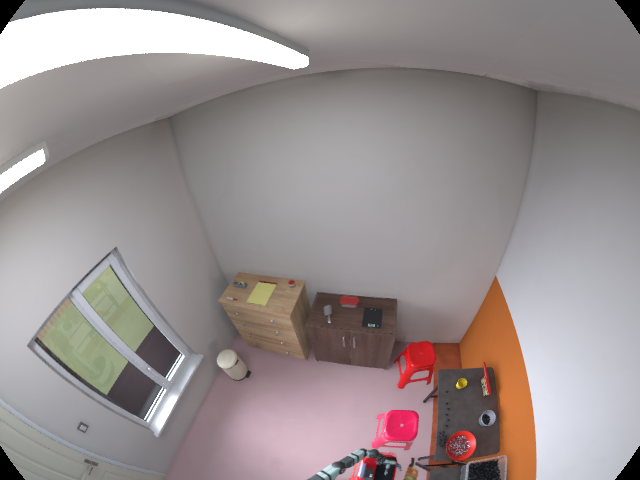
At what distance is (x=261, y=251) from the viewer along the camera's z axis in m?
2.149

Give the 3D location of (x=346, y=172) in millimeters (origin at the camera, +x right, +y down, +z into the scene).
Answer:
(180, -458, 1504)

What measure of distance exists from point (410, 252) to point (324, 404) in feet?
5.751

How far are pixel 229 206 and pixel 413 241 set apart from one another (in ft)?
5.206

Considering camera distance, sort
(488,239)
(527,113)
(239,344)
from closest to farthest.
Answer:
(527,113) < (488,239) < (239,344)

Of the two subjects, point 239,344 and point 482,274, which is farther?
point 239,344

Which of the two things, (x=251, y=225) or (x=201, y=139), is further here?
(x=251, y=225)

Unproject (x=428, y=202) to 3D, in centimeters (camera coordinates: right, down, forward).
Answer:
(75.7, -26.2, 146.3)

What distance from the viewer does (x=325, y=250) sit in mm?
1941

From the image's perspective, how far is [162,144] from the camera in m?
1.539

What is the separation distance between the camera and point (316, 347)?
2.150m

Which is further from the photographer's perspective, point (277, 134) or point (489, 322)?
point (489, 322)

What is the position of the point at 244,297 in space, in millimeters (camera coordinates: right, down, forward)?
(-733, 558, 2097)

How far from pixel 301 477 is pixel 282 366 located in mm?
1326

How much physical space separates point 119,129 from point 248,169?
1.046 meters

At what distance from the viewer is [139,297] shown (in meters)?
1.465

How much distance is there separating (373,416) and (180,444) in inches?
84.77

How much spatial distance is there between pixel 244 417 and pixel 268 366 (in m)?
0.703

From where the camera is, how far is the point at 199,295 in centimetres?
213.5

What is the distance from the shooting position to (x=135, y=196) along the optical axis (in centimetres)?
136.0

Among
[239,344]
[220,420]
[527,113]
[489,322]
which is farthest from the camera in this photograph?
[239,344]

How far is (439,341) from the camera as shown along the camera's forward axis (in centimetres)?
231.4

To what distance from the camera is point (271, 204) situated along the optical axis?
1809 millimetres
